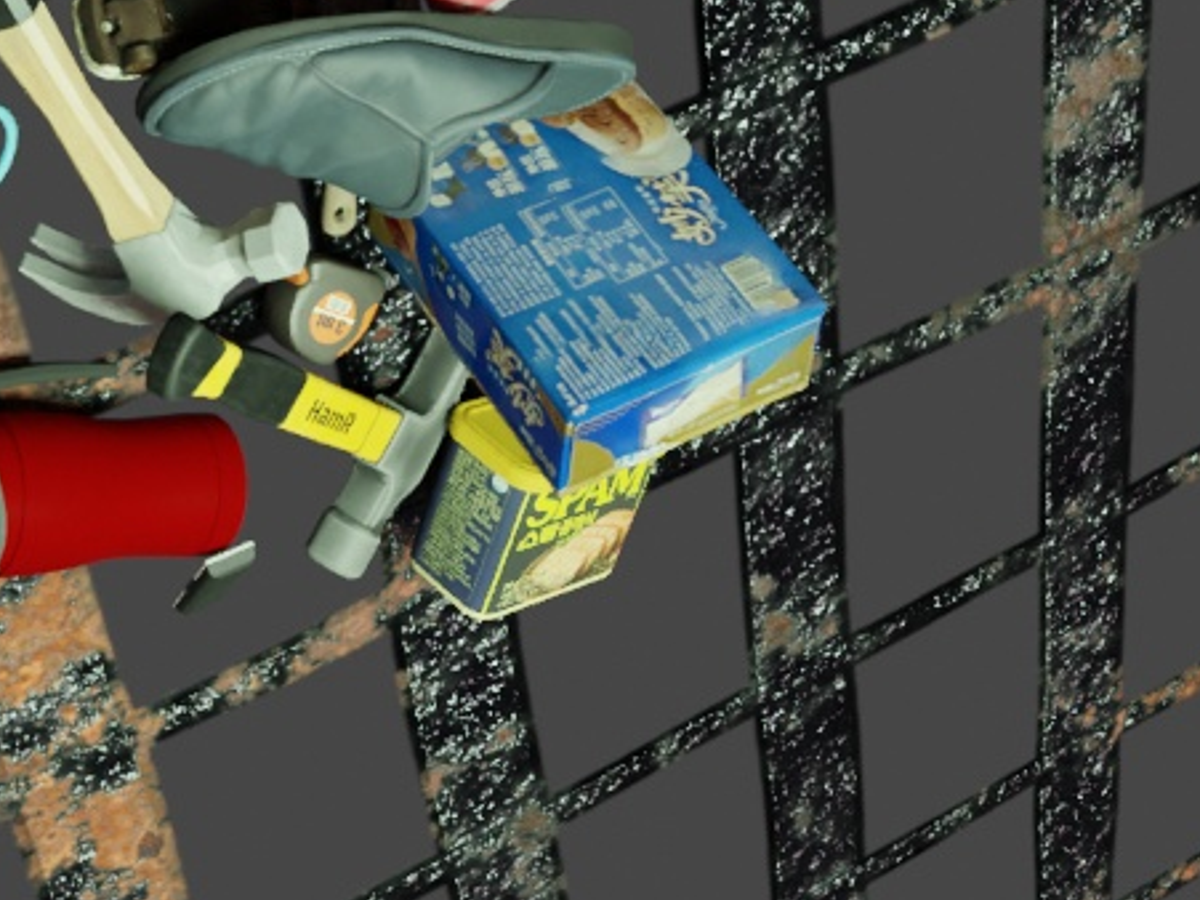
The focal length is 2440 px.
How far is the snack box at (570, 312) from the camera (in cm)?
126.8
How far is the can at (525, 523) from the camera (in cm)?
141.6
